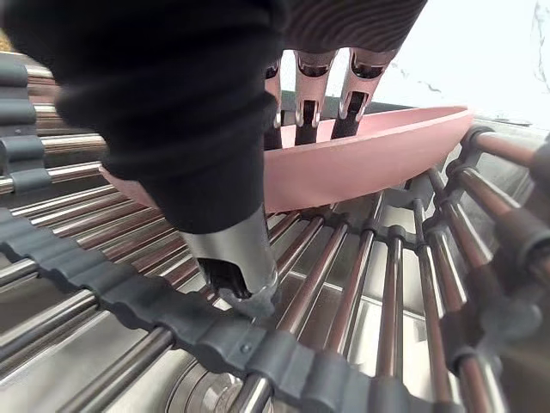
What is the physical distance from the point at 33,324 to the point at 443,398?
0.137 m

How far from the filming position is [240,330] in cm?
8.3

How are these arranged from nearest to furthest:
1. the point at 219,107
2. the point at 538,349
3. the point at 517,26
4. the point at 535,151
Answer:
the point at 219,107
the point at 535,151
the point at 538,349
the point at 517,26

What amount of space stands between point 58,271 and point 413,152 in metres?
0.153

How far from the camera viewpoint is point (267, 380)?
70mm

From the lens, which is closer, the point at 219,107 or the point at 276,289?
the point at 219,107

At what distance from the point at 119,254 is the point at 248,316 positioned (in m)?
0.097

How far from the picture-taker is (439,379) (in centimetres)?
7.7

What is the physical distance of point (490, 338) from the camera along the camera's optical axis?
7.0 cm

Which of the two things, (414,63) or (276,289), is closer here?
(276,289)

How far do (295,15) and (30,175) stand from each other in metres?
0.188

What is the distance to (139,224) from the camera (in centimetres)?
17.6

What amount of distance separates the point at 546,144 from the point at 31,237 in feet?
0.652

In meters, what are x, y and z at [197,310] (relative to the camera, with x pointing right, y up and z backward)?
(-0.024, -0.032, -0.089)

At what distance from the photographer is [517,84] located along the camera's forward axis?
0.996 ft

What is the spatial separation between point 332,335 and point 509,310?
0.050 meters

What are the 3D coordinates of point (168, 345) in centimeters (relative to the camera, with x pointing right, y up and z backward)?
(-3.1, -4.0, -8.1)

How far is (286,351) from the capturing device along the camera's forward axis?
3.06 inches

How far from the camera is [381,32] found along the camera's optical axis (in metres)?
0.062

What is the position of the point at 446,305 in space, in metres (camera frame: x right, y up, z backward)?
(0.063, -0.031, -0.091)

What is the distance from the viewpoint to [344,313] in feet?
0.331

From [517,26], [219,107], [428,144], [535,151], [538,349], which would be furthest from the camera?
[517,26]

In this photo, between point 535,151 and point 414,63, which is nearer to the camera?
point 535,151
